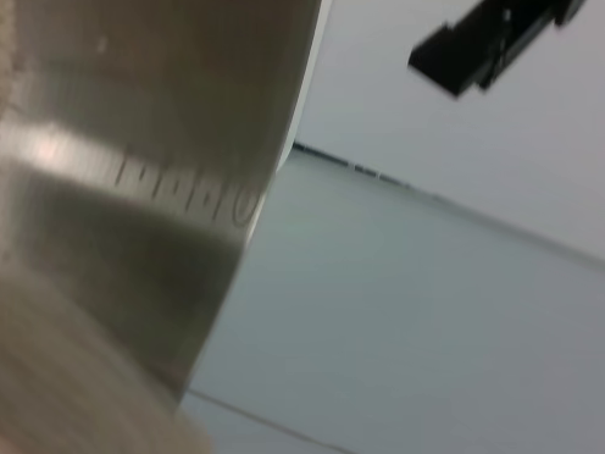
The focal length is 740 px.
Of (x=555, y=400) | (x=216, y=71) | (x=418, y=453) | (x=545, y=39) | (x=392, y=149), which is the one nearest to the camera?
(x=216, y=71)

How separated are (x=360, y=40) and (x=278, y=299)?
314mm

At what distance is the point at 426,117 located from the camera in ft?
2.654

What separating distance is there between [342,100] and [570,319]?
33.3 centimetres

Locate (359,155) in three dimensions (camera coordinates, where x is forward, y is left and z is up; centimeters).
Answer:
(85.5, -6.6, 8.3)

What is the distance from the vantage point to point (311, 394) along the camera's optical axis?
1.812ft

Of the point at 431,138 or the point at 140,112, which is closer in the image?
the point at 140,112

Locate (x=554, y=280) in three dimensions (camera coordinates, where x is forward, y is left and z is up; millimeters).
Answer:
(771, -260, -55)

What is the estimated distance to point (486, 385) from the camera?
0.611m

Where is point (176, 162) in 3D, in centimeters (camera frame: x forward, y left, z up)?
(24.2, 4.1, 2.1)

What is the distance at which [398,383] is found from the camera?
58.5cm

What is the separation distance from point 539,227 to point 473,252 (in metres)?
0.101

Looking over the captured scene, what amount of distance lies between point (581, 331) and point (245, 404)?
35.4 centimetres

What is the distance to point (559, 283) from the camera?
76.6cm

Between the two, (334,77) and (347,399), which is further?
(334,77)

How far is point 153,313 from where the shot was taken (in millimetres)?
249

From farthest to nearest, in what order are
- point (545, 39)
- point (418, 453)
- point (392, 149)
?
point (392, 149), point (545, 39), point (418, 453)

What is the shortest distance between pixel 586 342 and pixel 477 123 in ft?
0.826

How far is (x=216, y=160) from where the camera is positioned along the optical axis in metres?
0.244

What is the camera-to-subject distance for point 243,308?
0.617 m

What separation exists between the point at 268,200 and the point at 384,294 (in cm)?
16.8

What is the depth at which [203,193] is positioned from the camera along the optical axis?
246 millimetres

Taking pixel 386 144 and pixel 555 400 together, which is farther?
pixel 386 144
